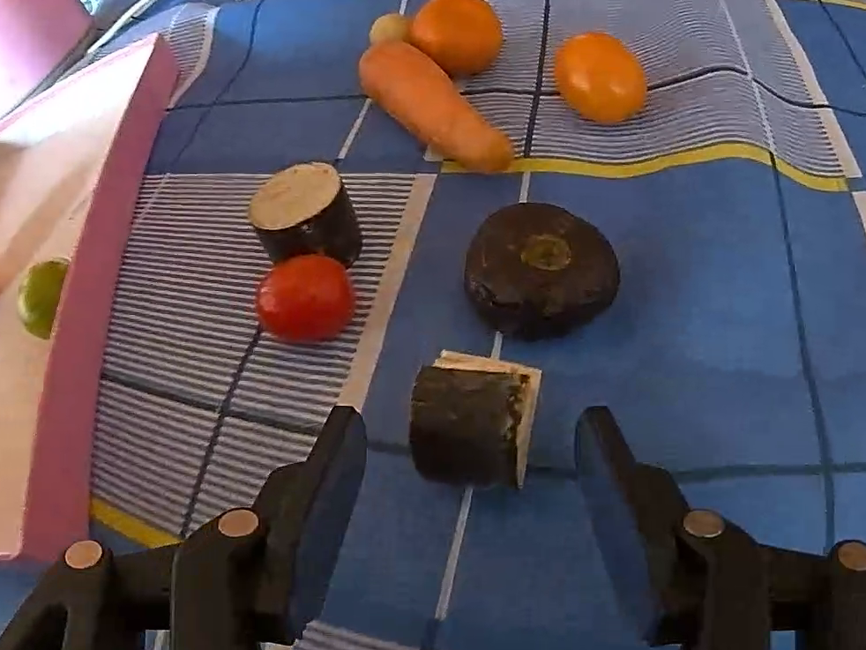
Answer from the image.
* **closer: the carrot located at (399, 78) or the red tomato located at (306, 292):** red tomato
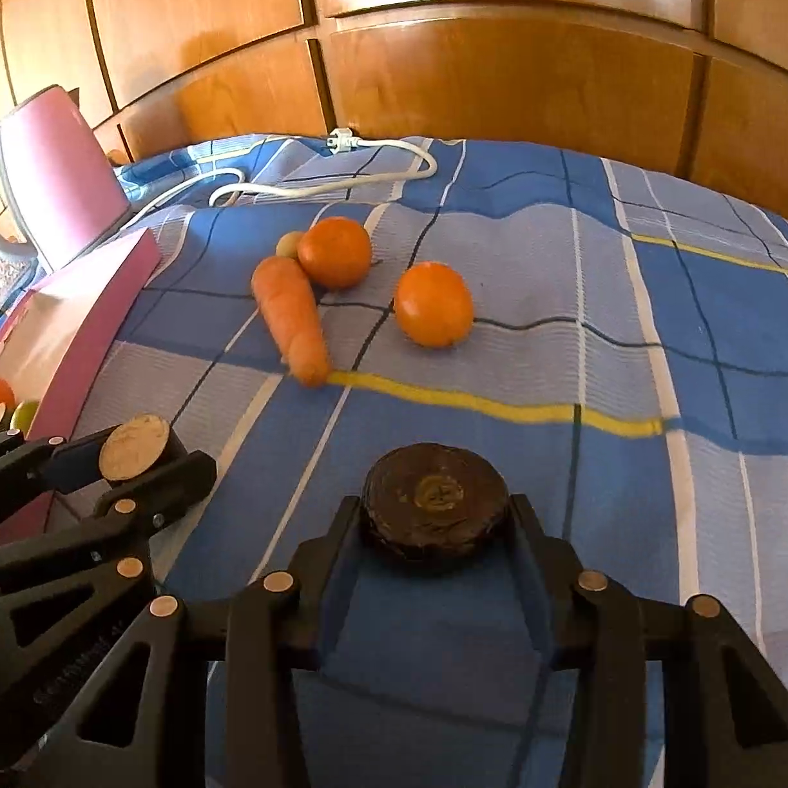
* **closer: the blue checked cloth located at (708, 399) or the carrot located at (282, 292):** blue checked cloth
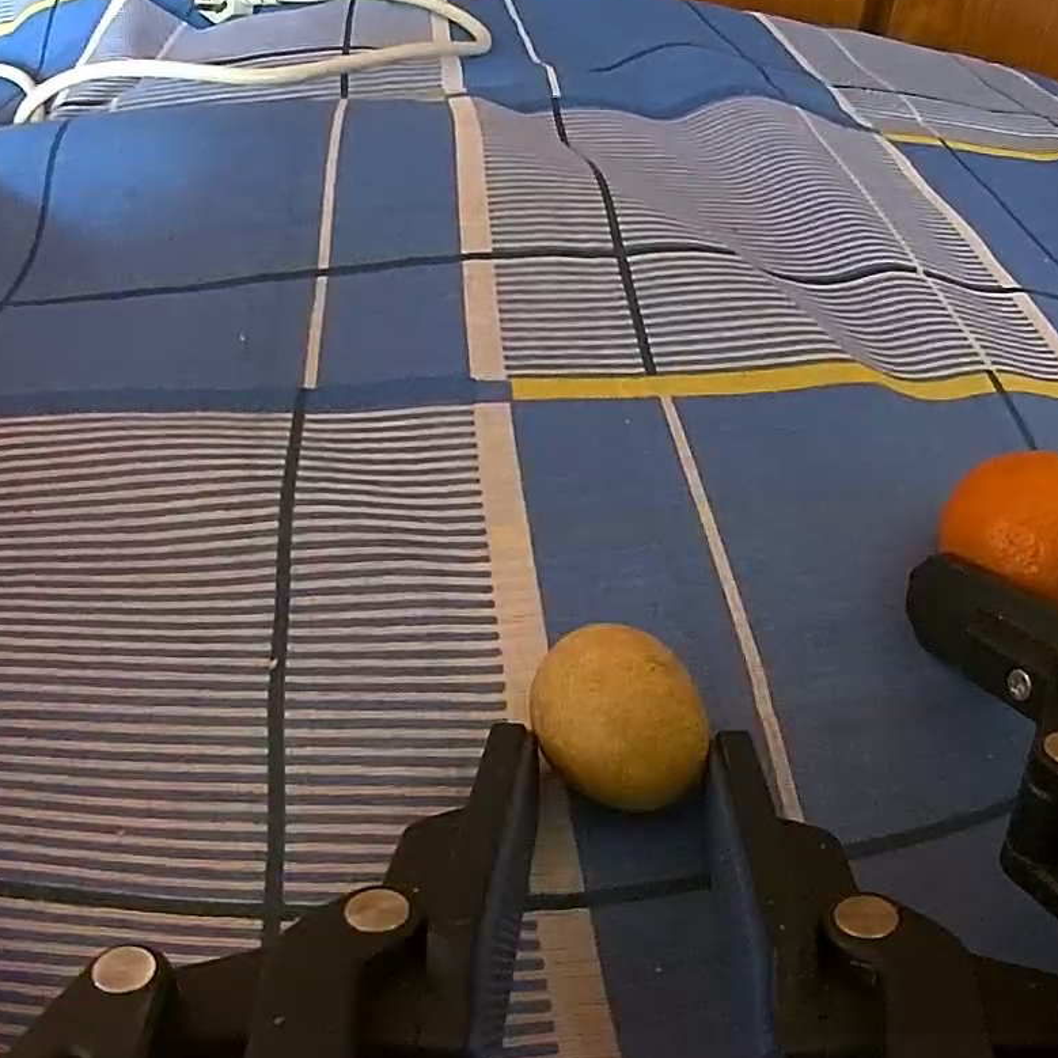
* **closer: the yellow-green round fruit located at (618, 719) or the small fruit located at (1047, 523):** yellow-green round fruit
